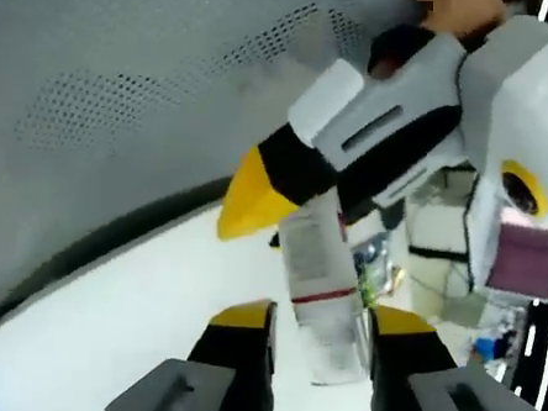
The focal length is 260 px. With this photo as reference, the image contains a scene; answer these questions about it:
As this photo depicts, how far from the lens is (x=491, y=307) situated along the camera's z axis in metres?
2.172

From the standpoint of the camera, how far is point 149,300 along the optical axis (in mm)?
197

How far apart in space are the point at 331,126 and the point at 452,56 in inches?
1.86

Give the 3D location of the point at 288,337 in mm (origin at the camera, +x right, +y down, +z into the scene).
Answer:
(11, 163, 294)

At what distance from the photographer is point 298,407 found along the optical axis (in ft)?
1.033

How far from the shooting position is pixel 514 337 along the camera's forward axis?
2.703 meters

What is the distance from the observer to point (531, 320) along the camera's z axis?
2.569 meters

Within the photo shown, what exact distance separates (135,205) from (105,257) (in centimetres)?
5.0

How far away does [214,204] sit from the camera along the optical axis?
0.234 meters

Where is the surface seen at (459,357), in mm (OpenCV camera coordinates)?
(1700, 1568, 1763)

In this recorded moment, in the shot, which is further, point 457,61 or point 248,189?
point 248,189

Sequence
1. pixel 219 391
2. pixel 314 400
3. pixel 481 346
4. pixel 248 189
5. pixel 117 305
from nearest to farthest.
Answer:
pixel 219 391
pixel 248 189
pixel 117 305
pixel 314 400
pixel 481 346

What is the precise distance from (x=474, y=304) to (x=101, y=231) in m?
3.692

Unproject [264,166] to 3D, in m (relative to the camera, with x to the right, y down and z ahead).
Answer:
(-0.003, -0.014, 0.095)

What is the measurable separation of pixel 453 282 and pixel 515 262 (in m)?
3.068

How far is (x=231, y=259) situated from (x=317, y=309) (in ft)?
0.497

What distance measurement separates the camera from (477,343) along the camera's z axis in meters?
1.893

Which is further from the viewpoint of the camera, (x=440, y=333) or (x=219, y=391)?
(x=440, y=333)

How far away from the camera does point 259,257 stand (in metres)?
0.264

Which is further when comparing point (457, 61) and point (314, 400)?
point (314, 400)

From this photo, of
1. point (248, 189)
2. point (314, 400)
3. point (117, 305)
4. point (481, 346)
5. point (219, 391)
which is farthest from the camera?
point (481, 346)

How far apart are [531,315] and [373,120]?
545.1 centimetres

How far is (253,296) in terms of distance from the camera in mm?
262
